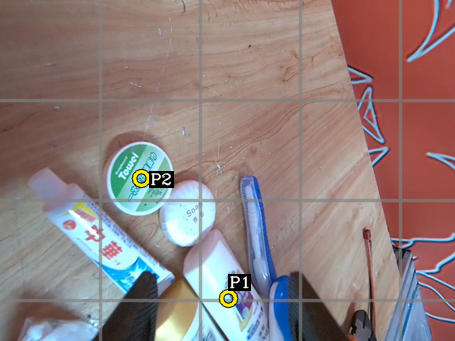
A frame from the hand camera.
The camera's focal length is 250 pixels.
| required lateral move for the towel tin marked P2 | left |
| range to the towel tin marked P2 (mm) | 168 |
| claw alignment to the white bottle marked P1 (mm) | right: 2, then down: 91 |
